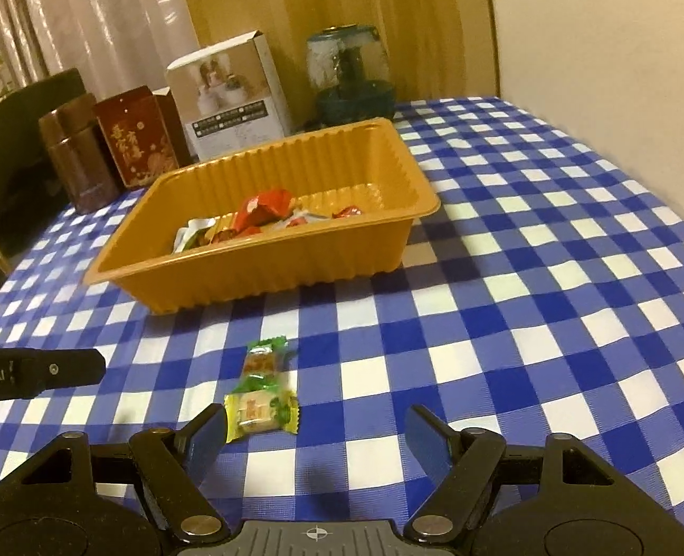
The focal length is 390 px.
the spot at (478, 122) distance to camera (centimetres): 54.5
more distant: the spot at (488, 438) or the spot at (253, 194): spot at (253, 194)
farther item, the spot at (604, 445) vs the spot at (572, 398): spot at (572, 398)
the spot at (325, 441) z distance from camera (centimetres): 19.9
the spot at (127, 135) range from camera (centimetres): 52.7
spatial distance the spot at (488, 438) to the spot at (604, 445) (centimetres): 13.6
